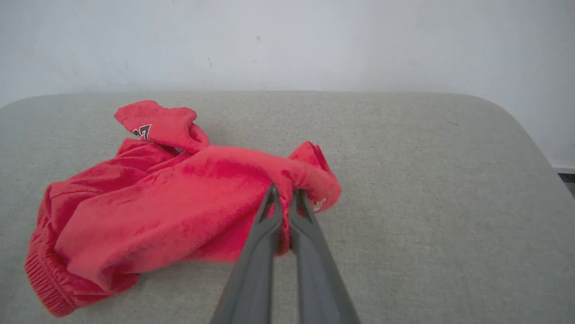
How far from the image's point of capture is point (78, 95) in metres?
0.452

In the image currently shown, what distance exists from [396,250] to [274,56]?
0.428 metres

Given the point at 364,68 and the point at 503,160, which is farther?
the point at 364,68

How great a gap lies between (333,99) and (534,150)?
28.5cm

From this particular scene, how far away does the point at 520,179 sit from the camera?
0.249 metres

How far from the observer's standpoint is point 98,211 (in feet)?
0.555

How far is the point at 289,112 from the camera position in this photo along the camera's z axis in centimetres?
34.5

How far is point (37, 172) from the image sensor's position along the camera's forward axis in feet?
0.949

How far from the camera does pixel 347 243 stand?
206mm

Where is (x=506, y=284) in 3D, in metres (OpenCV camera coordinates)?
(0.188, 0.105, 0.179)

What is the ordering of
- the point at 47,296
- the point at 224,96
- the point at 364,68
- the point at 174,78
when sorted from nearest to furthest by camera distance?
the point at 47,296, the point at 224,96, the point at 364,68, the point at 174,78

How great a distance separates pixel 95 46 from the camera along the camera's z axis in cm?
51.5

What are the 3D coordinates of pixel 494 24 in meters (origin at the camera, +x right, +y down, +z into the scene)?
(0.362, -0.238, 0.364)

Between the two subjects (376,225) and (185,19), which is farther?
(185,19)

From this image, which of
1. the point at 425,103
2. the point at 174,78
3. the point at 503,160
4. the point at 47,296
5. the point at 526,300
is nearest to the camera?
the point at 47,296

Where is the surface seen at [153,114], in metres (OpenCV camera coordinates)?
(-0.163, -0.057, 0.268)

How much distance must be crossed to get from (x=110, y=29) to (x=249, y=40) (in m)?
0.320

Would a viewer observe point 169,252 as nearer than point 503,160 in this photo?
Yes

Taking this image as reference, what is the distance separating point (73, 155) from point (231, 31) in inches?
13.64

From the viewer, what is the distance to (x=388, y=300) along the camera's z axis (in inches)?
6.98

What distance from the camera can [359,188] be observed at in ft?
0.801

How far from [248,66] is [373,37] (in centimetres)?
26.6

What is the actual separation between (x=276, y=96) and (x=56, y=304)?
35.5 centimetres
